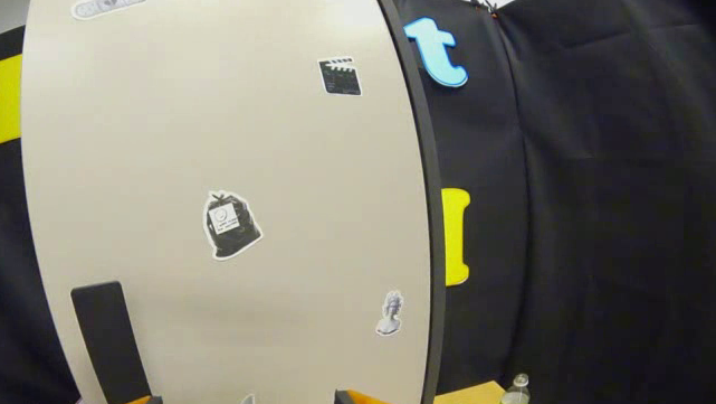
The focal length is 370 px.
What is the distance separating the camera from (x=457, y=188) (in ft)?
3.561

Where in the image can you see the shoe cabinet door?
(226, 253)

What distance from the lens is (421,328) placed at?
1.312ft

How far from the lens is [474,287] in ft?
3.708

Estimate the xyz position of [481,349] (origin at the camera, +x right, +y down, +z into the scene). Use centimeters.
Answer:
(48.1, 56.6, 116.8)

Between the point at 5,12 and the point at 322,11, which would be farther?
the point at 5,12

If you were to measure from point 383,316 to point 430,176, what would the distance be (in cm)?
17.6

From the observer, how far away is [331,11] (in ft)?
1.134

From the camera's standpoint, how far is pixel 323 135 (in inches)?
12.93

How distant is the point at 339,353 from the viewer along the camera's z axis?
1.101 ft

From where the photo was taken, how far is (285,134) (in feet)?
1.007

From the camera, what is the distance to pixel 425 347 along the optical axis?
40.6 centimetres

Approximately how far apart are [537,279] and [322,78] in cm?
113.6

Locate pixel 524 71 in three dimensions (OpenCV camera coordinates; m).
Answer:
(0.620, -0.525, 1.119)

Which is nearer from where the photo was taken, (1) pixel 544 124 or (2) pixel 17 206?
(2) pixel 17 206

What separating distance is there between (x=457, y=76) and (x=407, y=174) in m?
0.847

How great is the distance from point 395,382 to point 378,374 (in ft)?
0.123

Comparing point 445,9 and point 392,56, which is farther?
point 445,9
